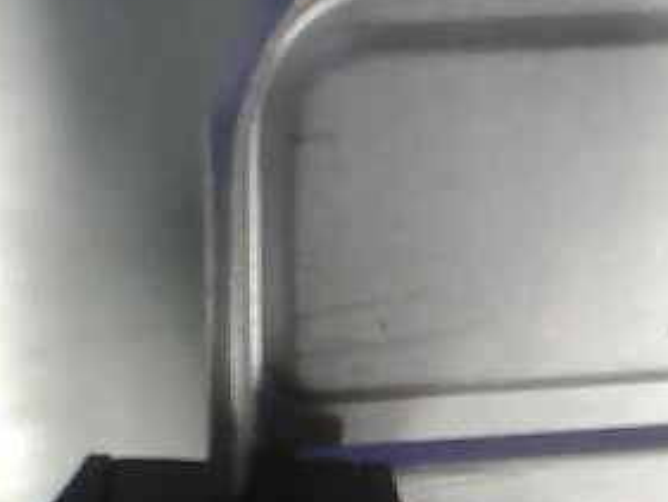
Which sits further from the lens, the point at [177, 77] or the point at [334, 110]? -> point at [177, 77]
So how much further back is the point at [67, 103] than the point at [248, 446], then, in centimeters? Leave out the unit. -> 18
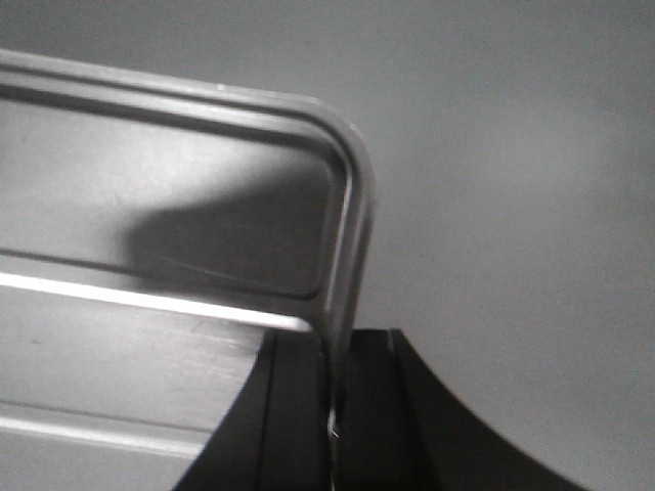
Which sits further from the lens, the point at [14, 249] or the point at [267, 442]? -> point at [14, 249]
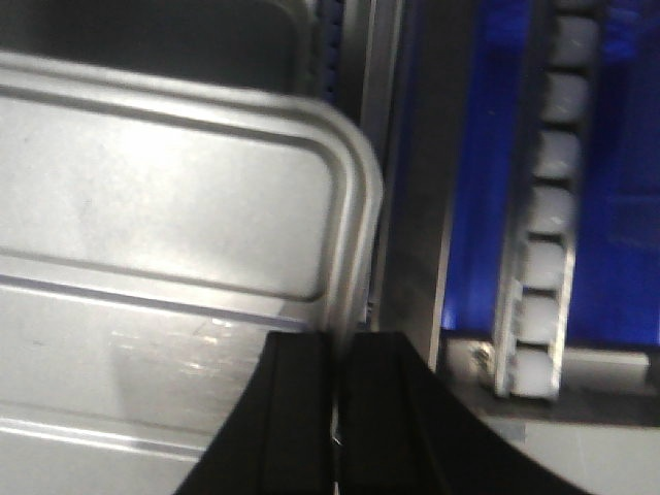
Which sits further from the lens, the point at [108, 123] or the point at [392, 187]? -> point at [392, 187]
